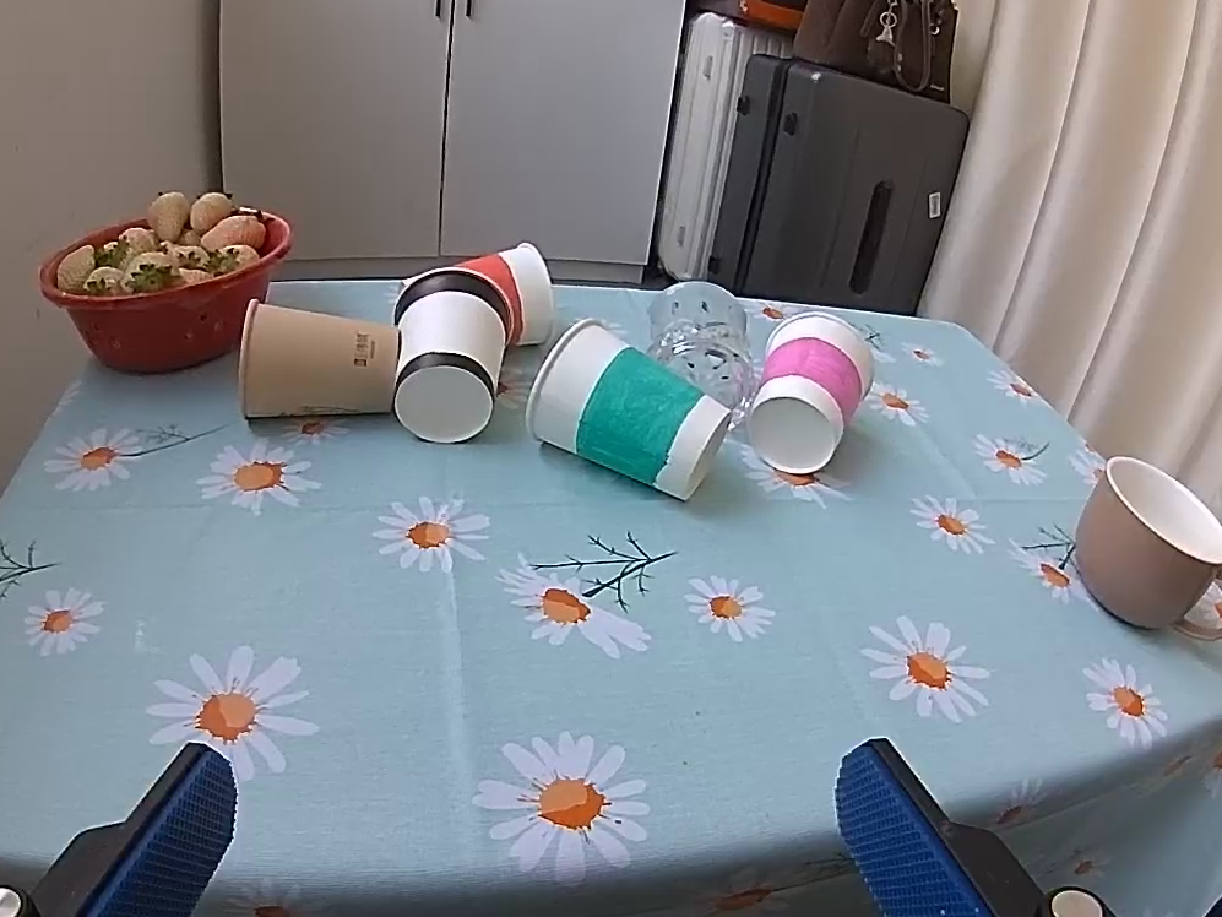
How long is the teal-banded cup seen at (609, 403), measured along its longest visible side? Answer: Somewhere around 0.101 m.
Ignore everything else; how wide is the teal-banded cup seen at (609, 403)? Answer: 0.063 m or so.
The brown cup seen at (303, 364) from the teal-banded cup seen at (609, 403), distance? Answer: Approximately 0.169 m.
